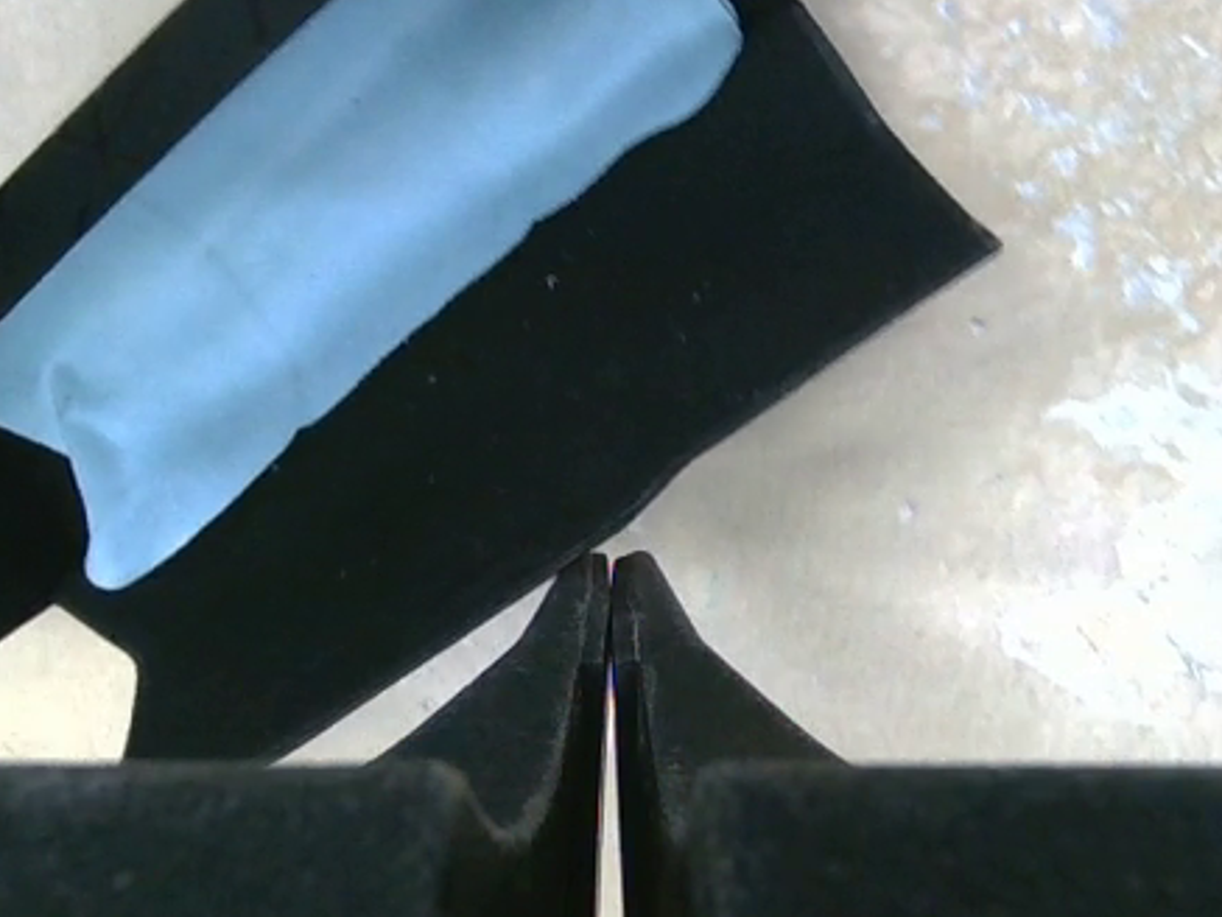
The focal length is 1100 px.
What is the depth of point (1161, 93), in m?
0.160
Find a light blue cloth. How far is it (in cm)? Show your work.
Position in the image: (529, 32)
Edges: (238, 90), (431, 315)
Span in the image = √((431 - 238)² + (315 - 90)²) = 296 px
Actual span ≈ 4.3 cm
Distance = focal length · actual span / span in the image = 1100 · 4.3 / 296 = 16.0 cm
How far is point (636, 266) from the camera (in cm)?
17.0
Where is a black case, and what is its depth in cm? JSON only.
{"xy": [764, 233], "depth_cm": 16.6}
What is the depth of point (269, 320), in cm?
17.6
